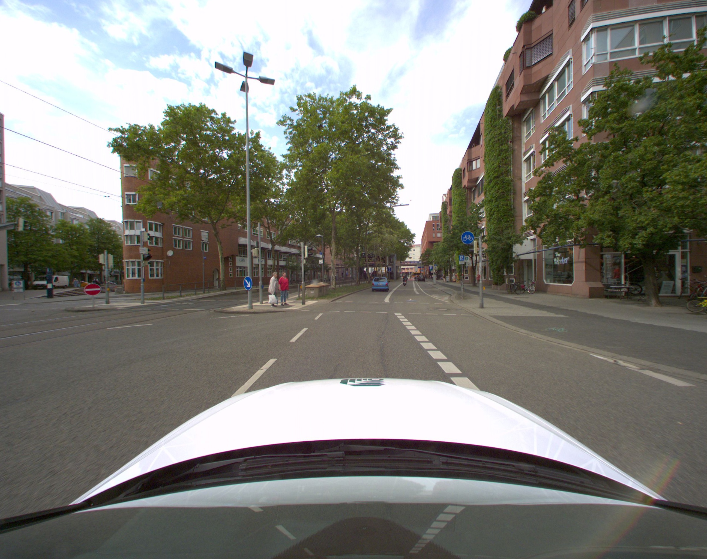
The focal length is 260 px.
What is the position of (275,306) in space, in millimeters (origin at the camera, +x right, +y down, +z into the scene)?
(-4014, 1386, 12865)

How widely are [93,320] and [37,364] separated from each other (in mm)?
6825

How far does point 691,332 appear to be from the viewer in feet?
22.6

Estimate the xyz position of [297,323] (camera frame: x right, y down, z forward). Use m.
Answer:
(-1.99, 1.47, 8.69)

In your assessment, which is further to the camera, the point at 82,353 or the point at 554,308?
the point at 554,308

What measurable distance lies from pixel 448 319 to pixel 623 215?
8.57 meters

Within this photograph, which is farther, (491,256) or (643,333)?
(491,256)

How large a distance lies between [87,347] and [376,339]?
6.52m

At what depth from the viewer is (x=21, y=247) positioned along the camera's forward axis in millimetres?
37573

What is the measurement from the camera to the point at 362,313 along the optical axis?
10.8m

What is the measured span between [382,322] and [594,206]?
35.0 feet

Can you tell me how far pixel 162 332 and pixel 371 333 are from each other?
589cm

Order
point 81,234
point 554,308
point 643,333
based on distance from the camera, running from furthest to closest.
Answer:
point 81,234
point 554,308
point 643,333

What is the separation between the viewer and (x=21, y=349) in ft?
19.1

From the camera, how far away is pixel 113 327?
28.2ft

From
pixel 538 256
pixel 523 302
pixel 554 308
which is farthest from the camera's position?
pixel 538 256

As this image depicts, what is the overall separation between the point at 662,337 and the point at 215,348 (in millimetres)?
10217

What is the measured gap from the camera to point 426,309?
11956 millimetres

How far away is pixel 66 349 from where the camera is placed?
19.1ft

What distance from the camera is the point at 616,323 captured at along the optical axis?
27.0 ft

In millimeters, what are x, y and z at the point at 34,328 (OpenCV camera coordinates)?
(-10486, 1621, 8572)

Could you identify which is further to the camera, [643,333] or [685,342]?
[643,333]

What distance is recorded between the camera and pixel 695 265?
47.8 ft
